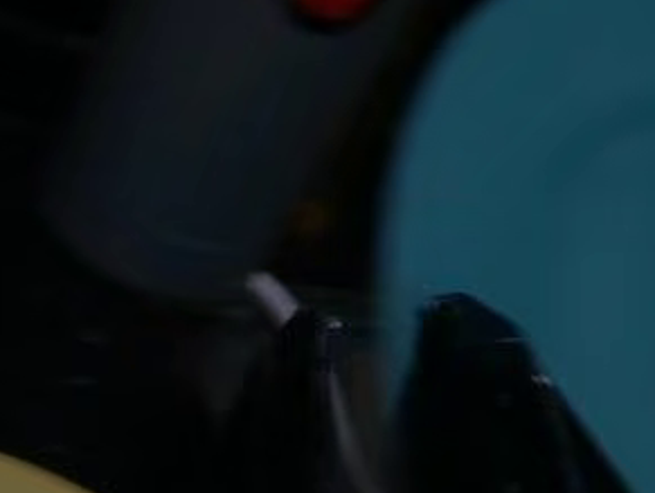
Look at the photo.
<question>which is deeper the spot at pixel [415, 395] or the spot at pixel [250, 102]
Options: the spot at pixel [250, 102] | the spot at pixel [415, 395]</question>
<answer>the spot at pixel [250, 102]</answer>
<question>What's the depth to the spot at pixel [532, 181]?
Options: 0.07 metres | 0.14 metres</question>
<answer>0.14 metres</answer>
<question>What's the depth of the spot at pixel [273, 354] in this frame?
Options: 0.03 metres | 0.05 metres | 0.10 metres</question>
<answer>0.10 metres</answer>
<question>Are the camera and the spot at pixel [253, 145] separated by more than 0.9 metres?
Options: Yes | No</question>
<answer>No</answer>
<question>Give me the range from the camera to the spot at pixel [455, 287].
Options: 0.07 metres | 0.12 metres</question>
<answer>0.12 metres</answer>
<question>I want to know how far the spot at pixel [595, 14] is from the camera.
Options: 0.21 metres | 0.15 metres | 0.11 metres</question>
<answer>0.15 metres</answer>
